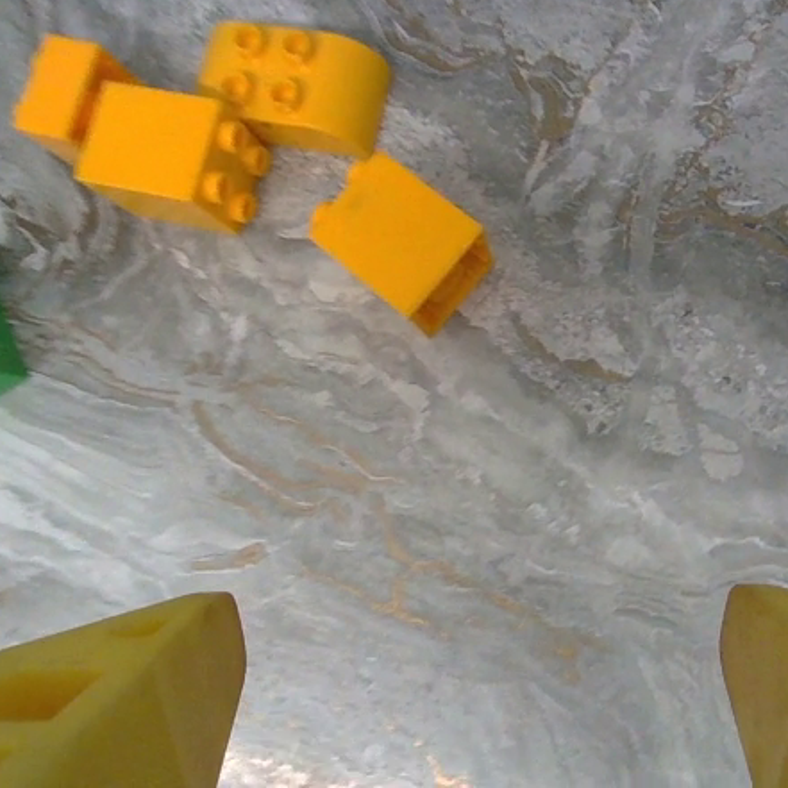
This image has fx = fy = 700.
Seen from the camera, does reaching the orange-yellow brick at (170, 154) from its left put the hand between the orange-yellow lego at (308, 90) and the orange-yellow brick at (170, 154)?

no

Turned a quarter turn counterclockwise, would the orange-yellow lego at (308, 90) sit above the orange-yellow brick at (170, 154) in the picture?

yes

